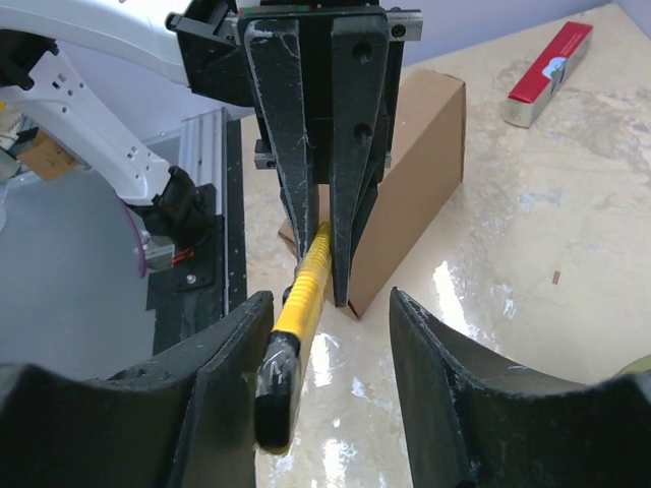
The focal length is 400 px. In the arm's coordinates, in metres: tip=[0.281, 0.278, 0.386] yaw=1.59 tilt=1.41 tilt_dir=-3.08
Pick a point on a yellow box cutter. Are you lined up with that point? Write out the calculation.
Yellow box cutter: pixel (281, 373)
Spot straight below the gripper: (329, 298)
Gap right in the image: about -0.004 m
Gap up in the image: about -0.036 m
Image right, in the arm's axes = (cos(yaw), sin(yaw)) = (cos(1.59), sin(1.59)) = (-0.019, 1.000)
Image up, in the arm's axes = (-sin(yaw), cos(yaw)) = (-1.000, -0.019)
Move = gap right * image right + gap up * image up = -0.004 * (-0.019, 1.000) + (-0.036) * (-1.000, -0.019) = (0.036, -0.003) m
New position = tip + move = (0.281, 0.278) + (0.036, -0.003) = (0.317, 0.275) m
Length of the move = sqrt(0.036^2 + (-0.003)^2) = 0.036 m
Lined up (within 0.02 m)? 0.036 >= 0.02, so no
